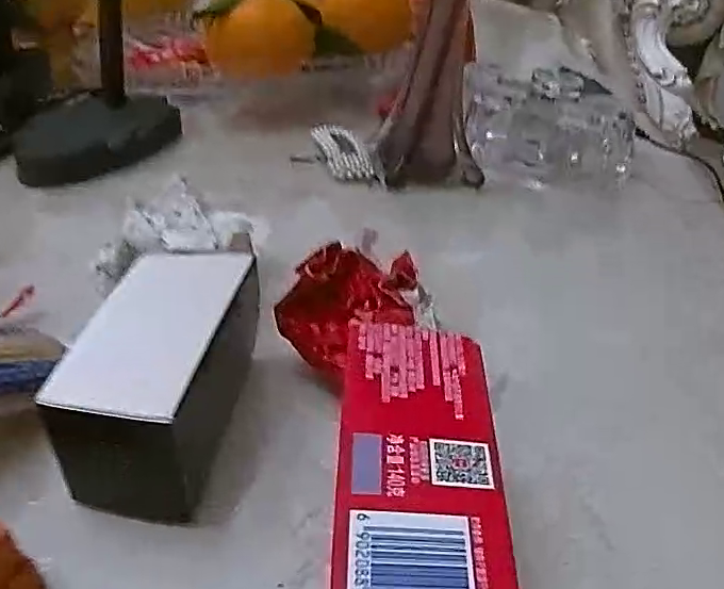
Does the photo show a red carton? True or false?
=> true
